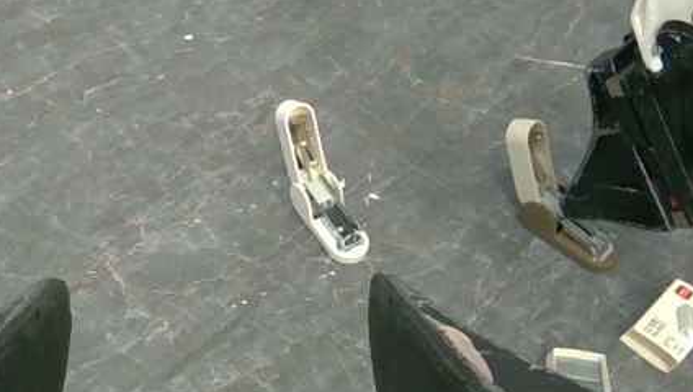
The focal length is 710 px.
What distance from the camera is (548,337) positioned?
0.45m

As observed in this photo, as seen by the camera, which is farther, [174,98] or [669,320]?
[174,98]

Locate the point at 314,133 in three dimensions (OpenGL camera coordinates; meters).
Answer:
(-0.023, 0.041, -0.470)

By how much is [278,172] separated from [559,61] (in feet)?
0.87

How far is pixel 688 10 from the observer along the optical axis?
1.247ft

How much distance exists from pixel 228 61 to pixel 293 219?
0.17m

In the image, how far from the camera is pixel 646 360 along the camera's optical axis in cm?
45.0

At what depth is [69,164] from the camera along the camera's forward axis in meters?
0.49

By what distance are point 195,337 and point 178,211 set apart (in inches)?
3.88

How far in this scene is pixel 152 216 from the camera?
47.4 centimetres

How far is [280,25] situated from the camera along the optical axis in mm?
617

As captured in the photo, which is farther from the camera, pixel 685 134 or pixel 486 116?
pixel 486 116

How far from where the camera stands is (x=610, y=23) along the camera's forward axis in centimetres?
66.1

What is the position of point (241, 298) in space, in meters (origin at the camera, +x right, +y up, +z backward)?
(-0.068, -0.065, -0.443)

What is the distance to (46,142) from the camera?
505 millimetres

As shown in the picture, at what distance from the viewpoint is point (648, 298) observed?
1.573 ft

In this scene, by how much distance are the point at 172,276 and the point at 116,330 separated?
5.1 cm

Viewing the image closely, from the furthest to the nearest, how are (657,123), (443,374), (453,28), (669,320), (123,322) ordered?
(453,28)
(669,320)
(123,322)
(657,123)
(443,374)

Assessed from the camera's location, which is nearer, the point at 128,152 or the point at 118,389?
the point at 118,389

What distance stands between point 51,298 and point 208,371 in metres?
0.30

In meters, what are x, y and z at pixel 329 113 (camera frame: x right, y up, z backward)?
(-0.016, 0.064, -0.556)

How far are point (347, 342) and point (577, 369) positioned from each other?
13.1 cm

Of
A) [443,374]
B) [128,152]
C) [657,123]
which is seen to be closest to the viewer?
[443,374]
